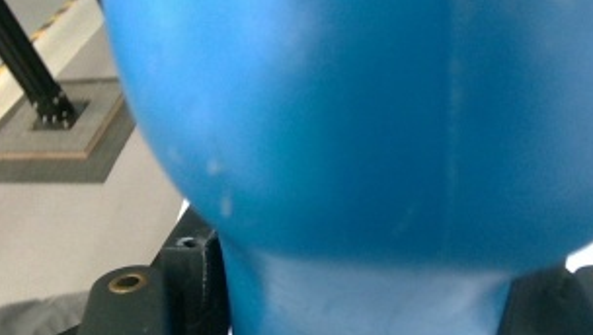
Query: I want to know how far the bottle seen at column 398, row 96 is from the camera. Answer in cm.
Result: approx. 3.8 centimeters
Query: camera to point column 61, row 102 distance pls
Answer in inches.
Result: approx. 61.8 inches
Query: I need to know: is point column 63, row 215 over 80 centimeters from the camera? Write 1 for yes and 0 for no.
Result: 1
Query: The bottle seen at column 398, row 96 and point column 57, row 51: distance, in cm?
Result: approx. 234.7 centimeters
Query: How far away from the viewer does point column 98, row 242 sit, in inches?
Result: approx. 46.1 inches
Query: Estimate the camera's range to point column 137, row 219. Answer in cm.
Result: approx. 121.5 centimeters
